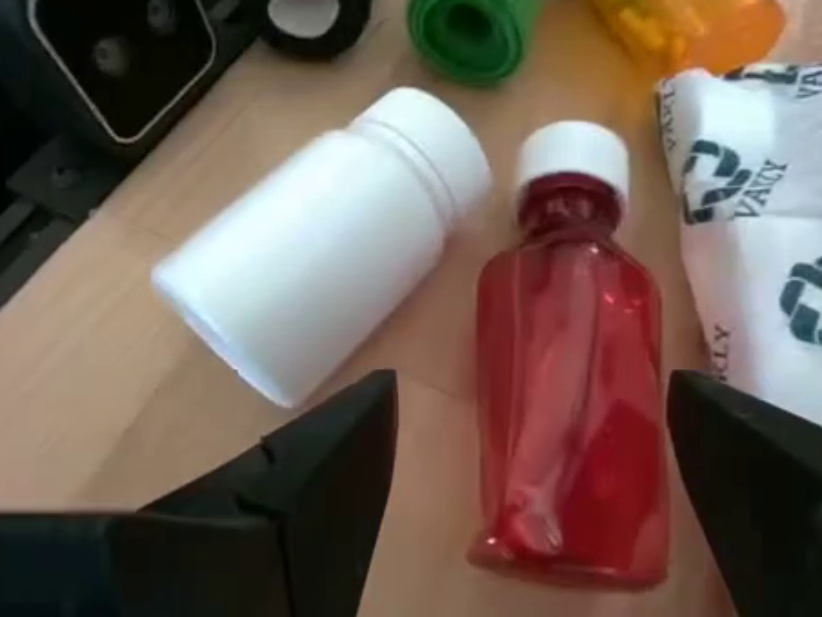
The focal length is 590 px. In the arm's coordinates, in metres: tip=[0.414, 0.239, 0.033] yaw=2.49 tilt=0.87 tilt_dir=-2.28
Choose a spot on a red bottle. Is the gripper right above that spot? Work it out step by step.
Red bottle: pixel (571, 381)
Where the gripper would land: (533, 394)
Offset right in the image ≈ 0.007 m
Offset up in the image ≈ 0.002 m
Image right, in the arm's axes = (cos(yaw), sin(yaw)) = (cos(2.49), sin(2.49)) = (-0.795, 0.606)
Image up, in the arm's axes = (-sin(yaw), cos(yaw)) = (-0.606, -0.795)
Move = offset right × image right + offset up × image up = 0.007 × (-0.795, 0.606) + 0.002 × (-0.606, -0.795) = (-0.007, 0.003) m
Target = tip + move = (0.414, 0.239) + (-0.007, 0.003) = (0.407, 0.242) m
Distance to move = √((-0.007)² + 0.003²) = 0.008 m
Lined up (within 0.02 m)? 0.008 < 0.02, so yes
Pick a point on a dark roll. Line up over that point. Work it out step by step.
Dark roll: pixel (317, 0)
Where the gripper would land: (533, 394)
Offset right in the image ≈ -0.055 m
Offset up in the image ≈ 0.112 m
Image right, in the arm's axes = (cos(yaw), sin(yaw)) = (cos(2.49), sin(2.49)) = (-0.795, 0.606)
Image up, in the arm's axes = (-sin(yaw), cos(yaw)) = (-0.606, -0.795)
Move = offset right × image right + offset up × image up = -0.055 × (-0.795, 0.606) + 0.112 × (-0.606, -0.795) = (-0.024, -0.122) m
Target = tip + move = (0.414, 0.239) + (-0.024, -0.122) = (0.390, 0.117) m
Distance to move = √((-0.024)² + (-0.122)²) = 0.124 m
Lined up to begin with (within 0.02 m)? 0.124 ≥ 0.02, so no
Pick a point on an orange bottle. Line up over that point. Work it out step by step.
Orange bottle: pixel (681, 4)
Where the gripper would land: (533, 394)
Offset right in the image ≈ 0.049 m
Offset up in the image ≈ 0.119 m
Image right, in the arm's axes = (cos(yaw), sin(yaw)) = (cos(2.49), sin(2.49)) = (-0.795, 0.606)
Image up, in the arm's axes = (-sin(yaw), cos(yaw)) = (-0.606, -0.795)
Move = offset right × image right + offset up × image up = 0.049 × (-0.795, 0.606) + 0.119 × (-0.606, -0.795) = (-0.111, -0.065) m
Target = tip + move = (0.414, 0.239) + (-0.111, -0.065) = (0.303, 0.174) m
Distance to move = √((-0.111)² + (-0.065)²) = 0.129 m
Lined up to begin with (within 0.02 m)? 0.129 ≥ 0.02, so no
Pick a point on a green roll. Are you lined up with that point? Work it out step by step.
Green roll: pixel (475, 15)
Where the gripper would land: (533, 394)
Offset right in the image ≈ -0.011 m
Offset up in the image ≈ 0.111 m
Image right, in the arm's axes = (cos(yaw), sin(yaw)) = (cos(2.49), sin(2.49)) = (-0.795, 0.606)
Image up, in the arm's axes = (-sin(yaw), cos(yaw)) = (-0.606, -0.795)
Move = offset right × image right + offset up × image up = -0.011 × (-0.795, 0.606) + 0.111 × (-0.606, -0.795) = (-0.059, -0.095) m
Target = tip + move = (0.414, 0.239) + (-0.059, -0.095) = (0.355, 0.144) m
Distance to move = √((-0.059)² + (-0.095)²) = 0.112 m
Lined up (within 0.02 m)? 0.112 ≥ 0.02, so no
